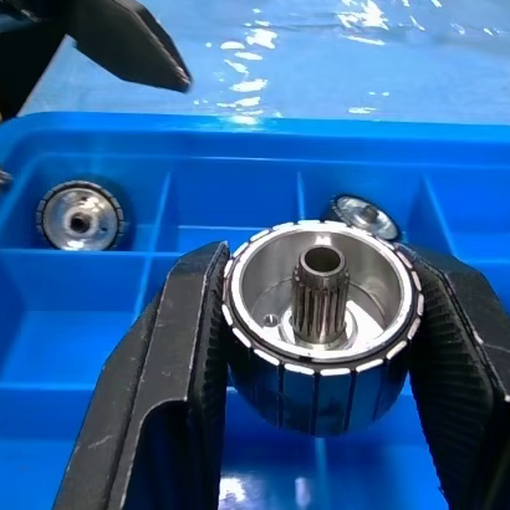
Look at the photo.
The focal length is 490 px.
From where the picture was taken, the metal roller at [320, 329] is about 7.9cm away.
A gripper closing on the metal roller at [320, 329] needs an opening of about 3.0cm.
